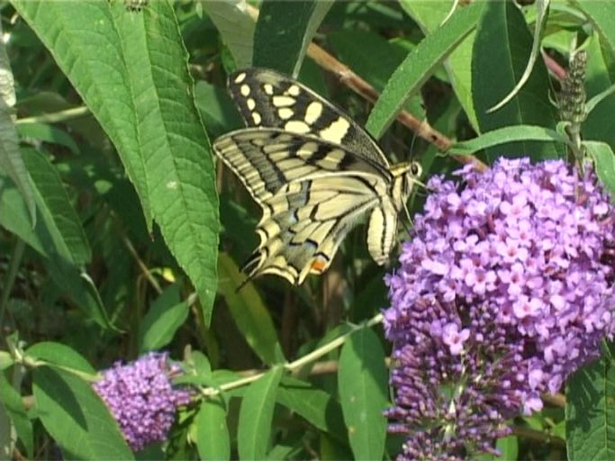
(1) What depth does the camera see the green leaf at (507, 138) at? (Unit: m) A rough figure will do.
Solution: 0.33 m
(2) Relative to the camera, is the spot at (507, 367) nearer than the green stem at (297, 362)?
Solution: yes
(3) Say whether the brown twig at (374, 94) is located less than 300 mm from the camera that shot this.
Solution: no
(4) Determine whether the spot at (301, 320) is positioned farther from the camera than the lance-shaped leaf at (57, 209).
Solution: yes
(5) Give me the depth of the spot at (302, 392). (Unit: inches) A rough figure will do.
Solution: 17 in
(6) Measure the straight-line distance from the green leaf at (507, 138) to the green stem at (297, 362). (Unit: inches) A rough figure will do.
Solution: 5 in
